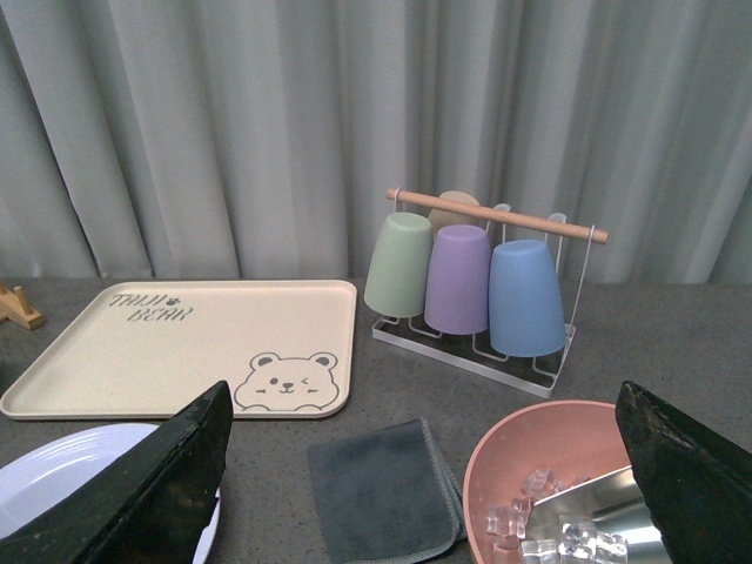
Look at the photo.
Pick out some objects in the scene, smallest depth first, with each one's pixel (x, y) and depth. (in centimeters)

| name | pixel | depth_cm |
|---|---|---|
| clear ice cube | [577, 536] | 32.8 |
| clear ice cube | [523, 505] | 36.2 |
| clear ice cube | [541, 483] | 37.9 |
| pink bowl | [571, 438] | 38.2 |
| white plate | [33, 483] | 40.2 |
| dark gray cloth | [388, 495] | 40.7 |
| blue cup | [525, 303] | 46.7 |
| purple cup | [457, 284] | 50.2 |
| green cup | [396, 279] | 53.8 |
| cup drying rack | [538, 376] | 54.0 |
| beige cup | [438, 219] | 56.4 |
| cream bear tray | [283, 349] | 59.7 |
| wooden stand | [15, 307] | 63.6 |

